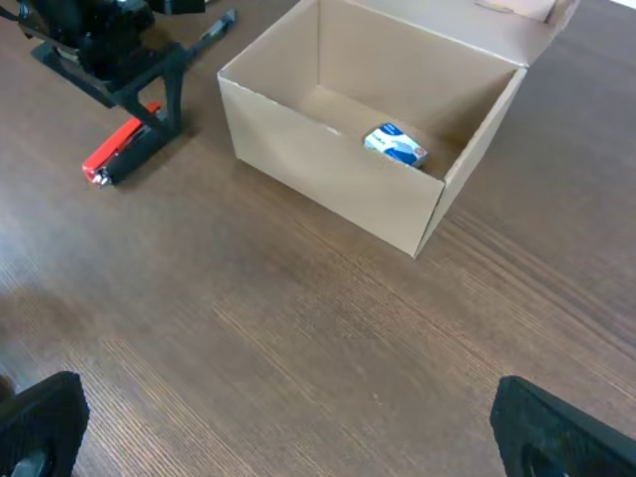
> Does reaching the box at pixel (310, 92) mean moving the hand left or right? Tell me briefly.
Looks like right.
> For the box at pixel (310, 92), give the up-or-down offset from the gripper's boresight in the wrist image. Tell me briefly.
22 mm up in the tool frame.
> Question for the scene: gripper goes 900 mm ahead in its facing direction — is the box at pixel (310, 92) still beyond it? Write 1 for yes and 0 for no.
0
